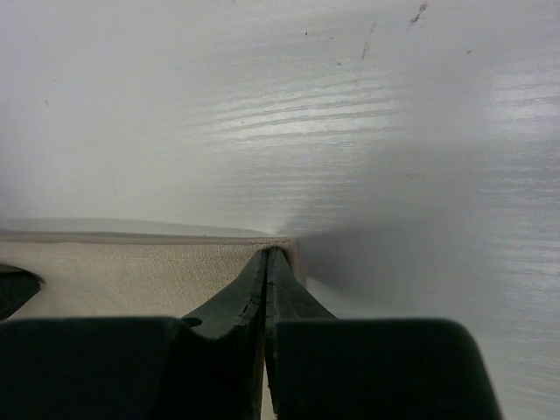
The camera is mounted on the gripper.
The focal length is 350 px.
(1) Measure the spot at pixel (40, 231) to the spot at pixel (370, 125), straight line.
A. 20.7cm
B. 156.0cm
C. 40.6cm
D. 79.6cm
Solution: A
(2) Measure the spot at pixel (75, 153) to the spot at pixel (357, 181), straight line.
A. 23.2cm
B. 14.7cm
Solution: B
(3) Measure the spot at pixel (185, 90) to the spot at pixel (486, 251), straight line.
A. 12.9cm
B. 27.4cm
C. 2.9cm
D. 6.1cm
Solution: A
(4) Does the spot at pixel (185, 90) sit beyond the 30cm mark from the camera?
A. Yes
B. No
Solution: B
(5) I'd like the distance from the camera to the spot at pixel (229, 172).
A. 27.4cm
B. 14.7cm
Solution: B
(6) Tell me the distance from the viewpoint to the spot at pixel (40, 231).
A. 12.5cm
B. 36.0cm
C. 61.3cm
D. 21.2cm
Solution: D
